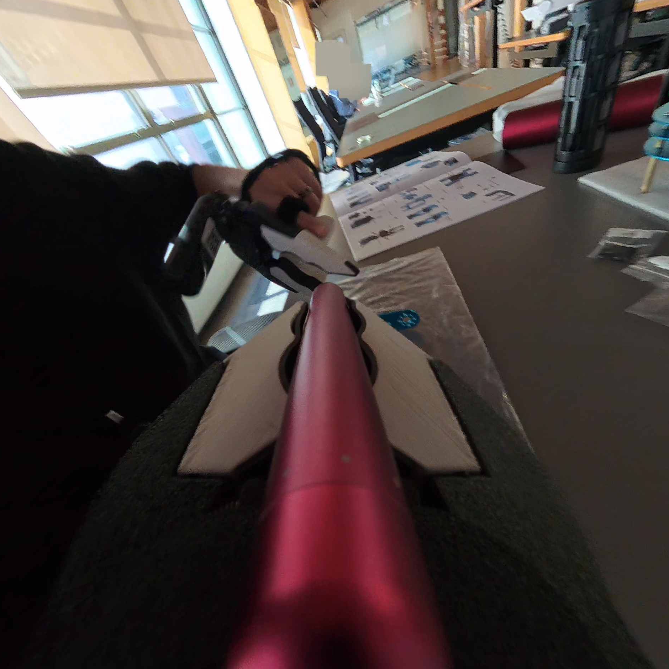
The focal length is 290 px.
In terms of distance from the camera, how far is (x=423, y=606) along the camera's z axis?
0.137 ft

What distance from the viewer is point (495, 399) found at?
215 mm

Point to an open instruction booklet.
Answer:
(426, 206)

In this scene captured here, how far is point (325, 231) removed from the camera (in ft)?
0.908

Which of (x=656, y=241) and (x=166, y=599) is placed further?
(x=656, y=241)

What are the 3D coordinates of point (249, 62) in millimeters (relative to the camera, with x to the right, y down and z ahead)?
(-1135, -3638, 3792)

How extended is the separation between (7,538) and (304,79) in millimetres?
6582

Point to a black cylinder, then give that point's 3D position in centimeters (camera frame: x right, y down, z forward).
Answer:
[589, 84], at (31.3, -30.8, 35.3)

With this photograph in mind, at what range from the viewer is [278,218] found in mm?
267

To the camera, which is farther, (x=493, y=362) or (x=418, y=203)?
(x=418, y=203)

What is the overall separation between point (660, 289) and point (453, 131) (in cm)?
105.6

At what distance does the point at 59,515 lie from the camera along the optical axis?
240 millimetres

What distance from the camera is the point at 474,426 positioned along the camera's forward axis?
7.3 centimetres

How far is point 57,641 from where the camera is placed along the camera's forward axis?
4.1 cm

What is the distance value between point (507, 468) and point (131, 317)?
0.387 meters

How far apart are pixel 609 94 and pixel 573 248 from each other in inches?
9.23

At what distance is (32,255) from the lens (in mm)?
264

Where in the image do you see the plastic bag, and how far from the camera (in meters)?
[415, 279], 0.359 meters

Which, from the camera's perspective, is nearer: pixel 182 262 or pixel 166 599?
pixel 166 599

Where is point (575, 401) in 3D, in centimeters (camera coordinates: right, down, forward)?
(16.4, 4.5, 19.6)

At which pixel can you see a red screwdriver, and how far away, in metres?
(334, 453), 0.052 metres

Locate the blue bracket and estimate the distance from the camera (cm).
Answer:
(404, 319), 29.2 cm
